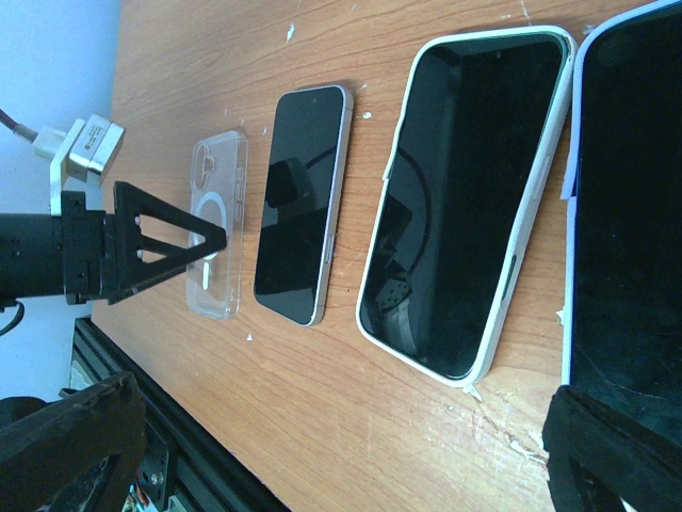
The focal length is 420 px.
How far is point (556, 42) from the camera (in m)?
0.155
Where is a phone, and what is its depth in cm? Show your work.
Pixel: (311, 130)
Opposite edges: (286, 316), (317, 87)
Apparent size = √((317 − 286)² + (316 − 87)²) = 231 px
Physical size ≈ 14.6 cm
Distance = focal length × physical size / apparent size = 420 × 14.6 / 231 = 26.5 cm
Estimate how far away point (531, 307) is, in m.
0.171
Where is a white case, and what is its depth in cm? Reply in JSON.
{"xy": [531, 196], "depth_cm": 16.0}
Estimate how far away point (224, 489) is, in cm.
32.7
